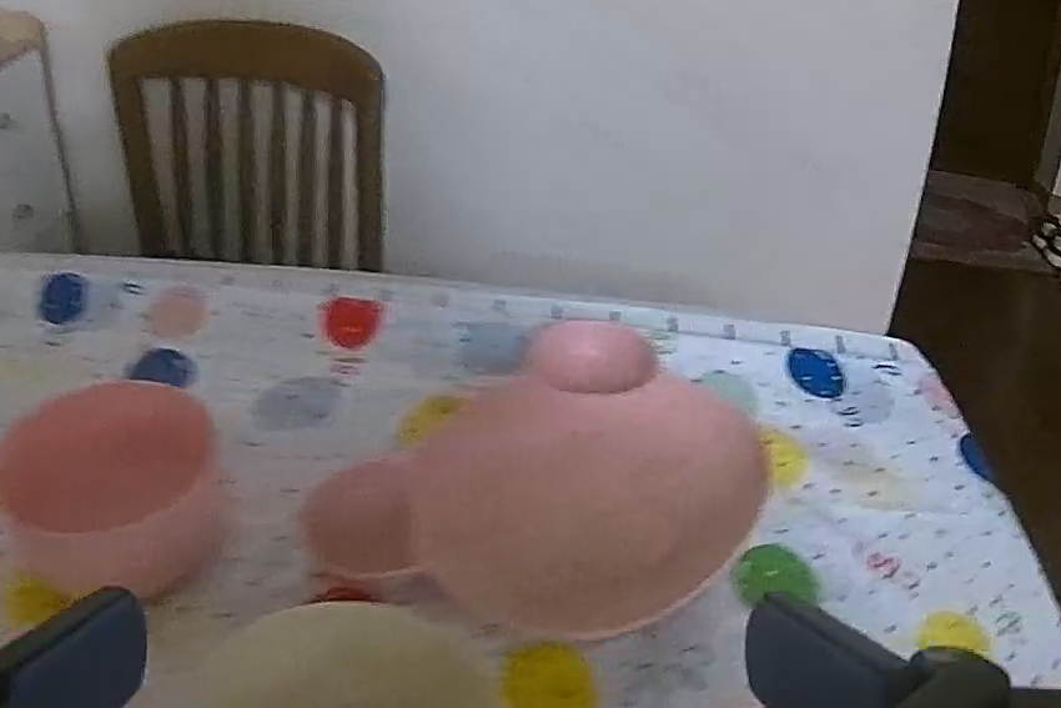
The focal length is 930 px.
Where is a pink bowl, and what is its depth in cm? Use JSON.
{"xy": [583, 497], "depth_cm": 46.5}
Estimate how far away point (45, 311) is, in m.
0.607
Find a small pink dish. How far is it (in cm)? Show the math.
Location: (361, 508)
Opposite edges: (304, 534), (412, 521)
Span in the image = √((412 - 304)² + (534 - 521)²) = 109 px
Real span ≈ 5.2 cm
Depth = focal length · real span / span in the image = 930 · 5.2 / 109 = 44.4 cm
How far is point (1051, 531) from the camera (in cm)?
147.5
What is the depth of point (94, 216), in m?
1.401
